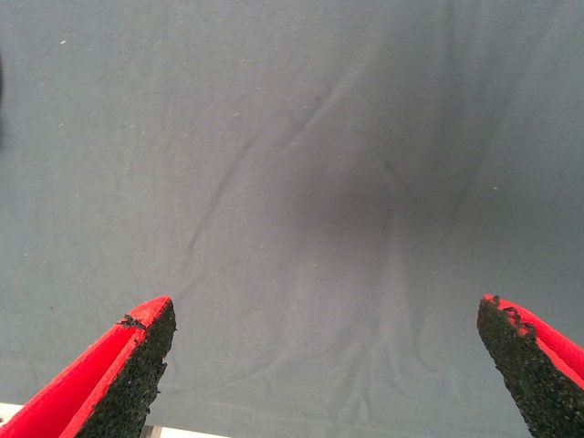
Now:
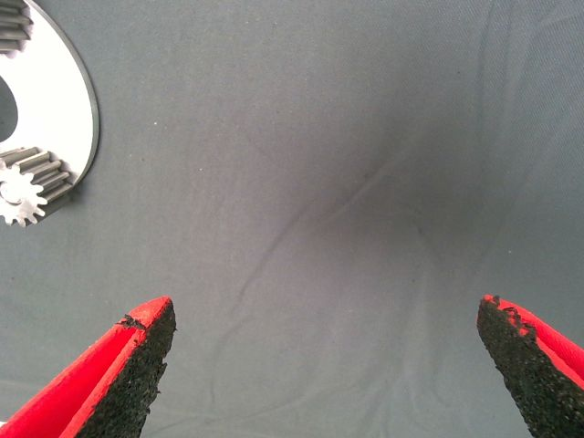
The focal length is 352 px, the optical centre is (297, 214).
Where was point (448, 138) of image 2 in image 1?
[413, 45]
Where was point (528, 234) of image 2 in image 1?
[517, 165]
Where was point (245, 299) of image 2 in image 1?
[196, 255]
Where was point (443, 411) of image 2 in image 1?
[428, 376]
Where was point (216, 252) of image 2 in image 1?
[156, 200]
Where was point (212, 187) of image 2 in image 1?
[141, 121]
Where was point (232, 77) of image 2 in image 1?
out of view
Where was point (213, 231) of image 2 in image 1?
[150, 174]
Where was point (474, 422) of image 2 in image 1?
[463, 388]
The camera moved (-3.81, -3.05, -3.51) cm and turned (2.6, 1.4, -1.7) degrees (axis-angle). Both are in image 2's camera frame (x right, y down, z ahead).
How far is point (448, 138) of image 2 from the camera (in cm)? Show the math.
Same point in image 1: (413, 45)
Lens distortion: small
Corrected for the turn = (413, 45) rotated by (-2.6, -1.4, 1.7) degrees = (406, 69)
Disparity in y = 69 - 138 = -69 px
Pixels from centre = 69 - 214 = -145 px
Depth = (focal length * move down - pixels from centre * move ahead) / disparity = (352 * (-3.05) - (-145) * (-3.51)) / (-69) = (-1073.6 - 508.95) / (-69) = -1582.55 / (-69) = 22.9 cm
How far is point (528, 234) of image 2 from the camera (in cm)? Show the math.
Same point in image 1: (517, 165)
Lens distortion: small
Corrected for the turn = (517, 165) rotated by (-2.6, -1.4, 1.7) degrees = (505, 188)
Disparity in y = 188 - 234 = -46 px
Pixels from centre = 188 - 214 = -26 px
Depth = (focal length * move down - pixels from centre * move ahead) / disparity = (352 * (-3.05) - (-26) * (-3.51)) / (-46) = (-1073.6 - 91.26) / (-46) = -1164.86 / (-46) = 25.3 cm
